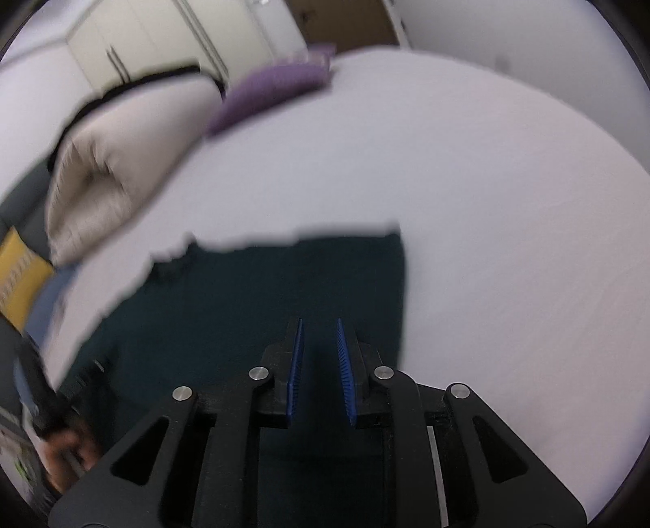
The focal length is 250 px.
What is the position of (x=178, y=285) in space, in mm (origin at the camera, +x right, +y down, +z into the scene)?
(-194, 29, 312)

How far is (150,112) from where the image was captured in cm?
59.8

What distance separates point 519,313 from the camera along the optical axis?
0.139m

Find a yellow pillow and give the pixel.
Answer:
(16, 276)

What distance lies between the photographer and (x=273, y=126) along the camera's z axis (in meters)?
0.594

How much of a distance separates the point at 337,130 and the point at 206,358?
1.430ft

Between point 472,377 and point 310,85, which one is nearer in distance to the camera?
point 472,377

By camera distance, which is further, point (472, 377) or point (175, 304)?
point (175, 304)

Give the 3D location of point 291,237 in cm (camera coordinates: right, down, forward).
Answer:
(-3.2, -3.2, 29.8)

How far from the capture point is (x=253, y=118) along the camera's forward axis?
28.19 inches

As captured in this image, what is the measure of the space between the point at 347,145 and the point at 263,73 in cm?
62.6

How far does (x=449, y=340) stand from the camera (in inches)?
6.19

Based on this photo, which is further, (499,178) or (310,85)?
(310,85)

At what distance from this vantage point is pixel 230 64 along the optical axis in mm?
1666

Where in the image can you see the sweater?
[244,305]

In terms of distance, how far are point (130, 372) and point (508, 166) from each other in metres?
0.547

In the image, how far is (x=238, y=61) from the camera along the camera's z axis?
165.7 cm

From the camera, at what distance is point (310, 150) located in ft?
1.389

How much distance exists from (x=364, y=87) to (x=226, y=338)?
2.221 ft
